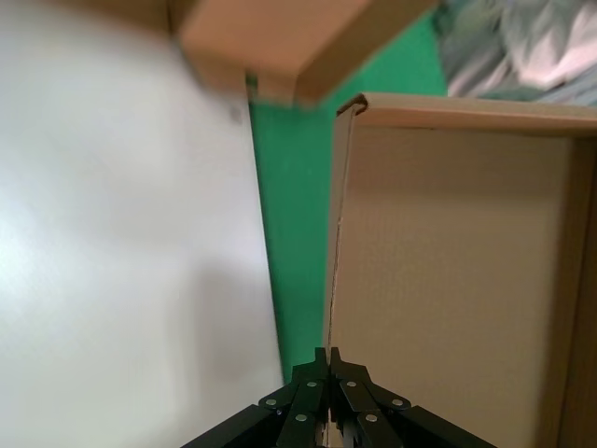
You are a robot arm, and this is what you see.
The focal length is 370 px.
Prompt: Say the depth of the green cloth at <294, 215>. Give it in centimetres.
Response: 43.3 cm

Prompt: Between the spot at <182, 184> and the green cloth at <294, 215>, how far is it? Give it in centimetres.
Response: 13.9 cm

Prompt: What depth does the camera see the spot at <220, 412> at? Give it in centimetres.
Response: 31.4 cm

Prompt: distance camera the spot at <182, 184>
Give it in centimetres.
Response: 34.6 cm

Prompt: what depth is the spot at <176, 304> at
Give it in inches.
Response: 12.3 in

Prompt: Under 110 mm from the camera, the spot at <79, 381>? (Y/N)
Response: N

